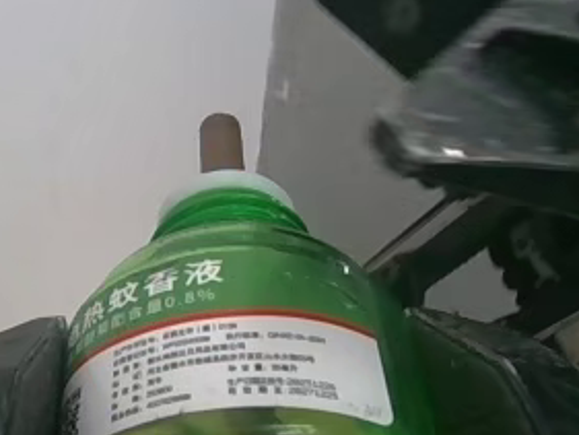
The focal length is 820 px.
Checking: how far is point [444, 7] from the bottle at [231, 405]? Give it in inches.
4.0 inches

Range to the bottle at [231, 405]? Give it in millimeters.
72 millimeters

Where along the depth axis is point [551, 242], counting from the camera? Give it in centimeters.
12.9 centimeters

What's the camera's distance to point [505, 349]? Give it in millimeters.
81 millimeters

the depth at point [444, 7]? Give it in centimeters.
15.3 centimeters

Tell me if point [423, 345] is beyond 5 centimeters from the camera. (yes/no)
yes

